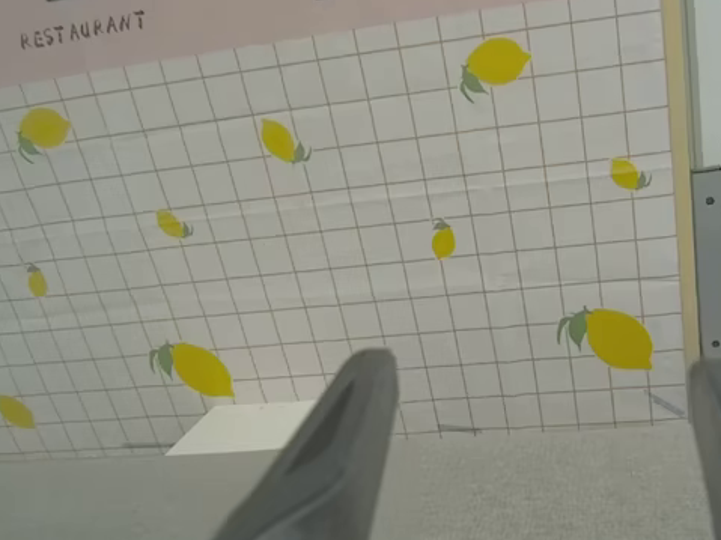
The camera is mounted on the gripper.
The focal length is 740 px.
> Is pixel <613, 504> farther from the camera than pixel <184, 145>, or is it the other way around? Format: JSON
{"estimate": "pixel <184, 145>"}
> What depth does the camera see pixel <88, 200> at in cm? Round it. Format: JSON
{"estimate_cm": 106}
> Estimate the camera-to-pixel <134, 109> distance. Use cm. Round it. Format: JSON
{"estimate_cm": 99}
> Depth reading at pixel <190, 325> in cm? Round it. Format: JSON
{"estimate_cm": 108}
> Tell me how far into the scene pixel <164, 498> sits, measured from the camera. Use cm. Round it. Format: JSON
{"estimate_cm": 47}
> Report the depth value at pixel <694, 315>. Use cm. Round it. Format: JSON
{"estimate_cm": 83}
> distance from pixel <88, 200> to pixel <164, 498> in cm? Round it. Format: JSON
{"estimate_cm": 67}
